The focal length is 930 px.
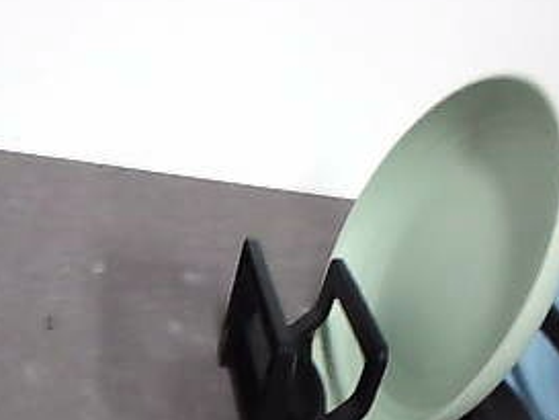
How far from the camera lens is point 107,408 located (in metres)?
0.478

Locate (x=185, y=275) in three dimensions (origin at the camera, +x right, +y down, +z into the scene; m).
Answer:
(-0.065, 0.045, 0.643)

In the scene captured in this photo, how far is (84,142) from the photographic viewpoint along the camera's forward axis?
0.799 metres

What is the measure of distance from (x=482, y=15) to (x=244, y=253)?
1.261 feet

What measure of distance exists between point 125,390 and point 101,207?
24.8cm

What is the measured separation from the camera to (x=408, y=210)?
55.7cm

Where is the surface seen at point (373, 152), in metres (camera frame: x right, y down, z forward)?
(0.083, -0.050, 0.850)

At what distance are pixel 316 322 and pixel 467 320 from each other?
102 millimetres

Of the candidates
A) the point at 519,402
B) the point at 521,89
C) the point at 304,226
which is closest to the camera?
the point at 521,89

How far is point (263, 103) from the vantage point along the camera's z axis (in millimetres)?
812

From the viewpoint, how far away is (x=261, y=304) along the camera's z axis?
0.474 meters

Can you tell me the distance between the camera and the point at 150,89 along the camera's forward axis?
79.0 centimetres

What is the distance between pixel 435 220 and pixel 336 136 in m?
0.311

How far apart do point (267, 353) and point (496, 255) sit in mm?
127

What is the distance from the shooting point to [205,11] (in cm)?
77.2

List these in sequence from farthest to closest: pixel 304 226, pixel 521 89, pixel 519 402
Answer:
1. pixel 304 226
2. pixel 519 402
3. pixel 521 89

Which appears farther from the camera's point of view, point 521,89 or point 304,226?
point 304,226

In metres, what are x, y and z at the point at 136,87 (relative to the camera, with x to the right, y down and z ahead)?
(-0.121, -0.103, 0.787)

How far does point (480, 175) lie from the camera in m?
0.513

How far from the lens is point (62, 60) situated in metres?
0.767

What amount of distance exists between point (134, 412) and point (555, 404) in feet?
0.786

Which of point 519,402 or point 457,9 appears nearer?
point 519,402

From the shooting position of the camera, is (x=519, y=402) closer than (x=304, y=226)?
Yes
